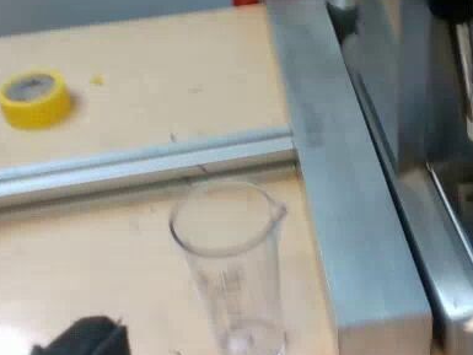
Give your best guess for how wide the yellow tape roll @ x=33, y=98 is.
5.2 cm
